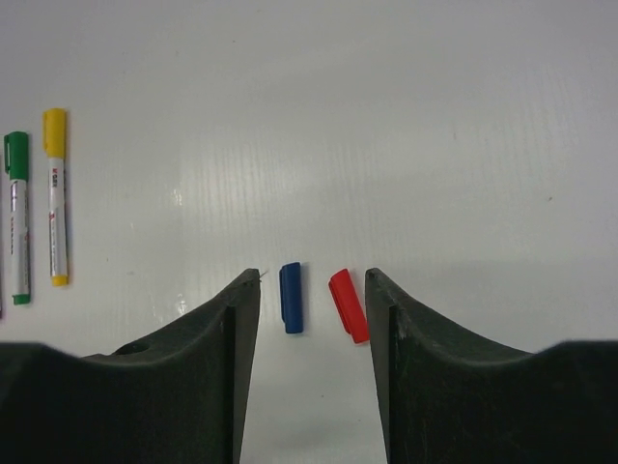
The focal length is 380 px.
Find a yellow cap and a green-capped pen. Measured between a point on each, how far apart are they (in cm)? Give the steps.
Yellow cap: pixel (54, 118), depth ≈ 29.4 cm
Green-capped pen: pixel (15, 142), depth ≈ 30.3 cm
Difference across the image ≈ 4.1 cm
Depth difference = 30.3 − 29.4 = 0.9 cm
Distance = √(difference across the image² + depth difference²) = √(4.1² + 0.9²) = 4.2 cm
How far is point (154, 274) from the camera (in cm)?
26.3
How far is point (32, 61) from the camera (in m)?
0.321
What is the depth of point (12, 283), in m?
0.290
